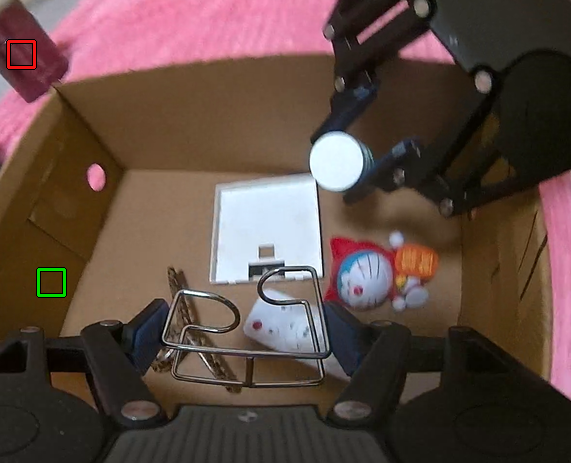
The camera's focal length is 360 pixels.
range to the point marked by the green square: 0.263 m
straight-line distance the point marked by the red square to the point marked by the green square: 0.444 m
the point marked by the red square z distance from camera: 0.430 m
